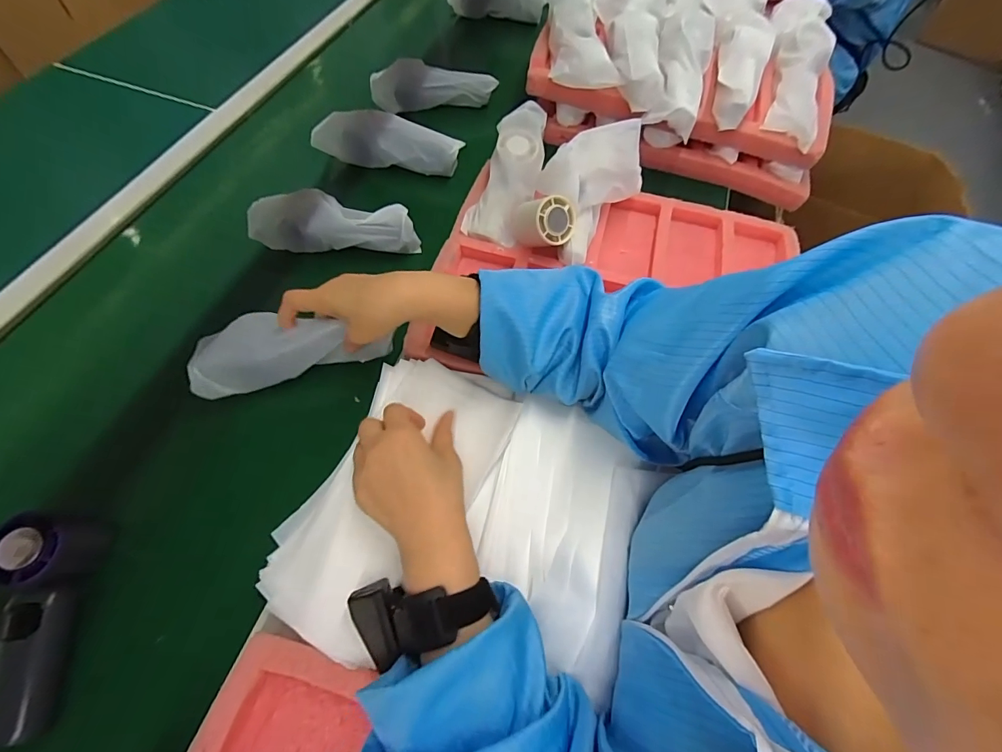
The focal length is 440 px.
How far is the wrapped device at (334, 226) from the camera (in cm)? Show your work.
Opposite edges: (246, 221), (413, 222)
Actual size ≈ 20.7 cm
Size in the image = √((413 − 246)² + (222 − 221)²) = 167 px
Distance from the camera = focal length × actual size ÷ size in the image = 440 × 20.7 ÷ 167 = 54.5 cm
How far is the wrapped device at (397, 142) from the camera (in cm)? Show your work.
Opposite edges: (314, 128), (457, 163)
Actual size ≈ 21.2 cm
Size in the image = √((457 − 314)² + (163 − 128)²) = 147 px
Distance from the camera = focal length × actual size ÷ size in the image = 440 × 21.2 ÷ 147 = 63.5 cm
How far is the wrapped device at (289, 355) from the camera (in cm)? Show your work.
Opposite edges: (189, 388), (390, 335)
Actual size ≈ 21.0 cm
Size in the image = √((390 − 189)² + (388 − 335)²) = 208 px
Distance from the camera = focal length × actual size ÷ size in the image = 440 × 21.0 ÷ 208 = 44.4 cm
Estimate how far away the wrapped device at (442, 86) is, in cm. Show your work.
Opposite edges: (370, 91), (497, 80)
Actual size ≈ 20.7 cm
Size in the image = √((497 − 370)² + (91 − 80)²) = 127 px
Distance from the camera = focal length × actual size ÷ size in the image = 440 × 20.7 ÷ 127 = 71.7 cm
